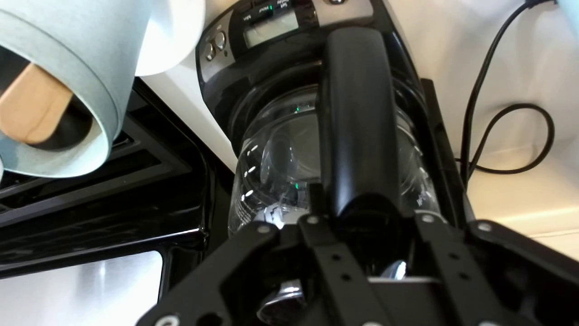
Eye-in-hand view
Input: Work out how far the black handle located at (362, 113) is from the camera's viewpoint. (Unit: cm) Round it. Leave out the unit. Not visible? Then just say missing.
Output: 14
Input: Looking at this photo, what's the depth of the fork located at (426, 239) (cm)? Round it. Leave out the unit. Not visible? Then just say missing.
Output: missing
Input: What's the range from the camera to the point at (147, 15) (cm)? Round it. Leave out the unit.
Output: 20
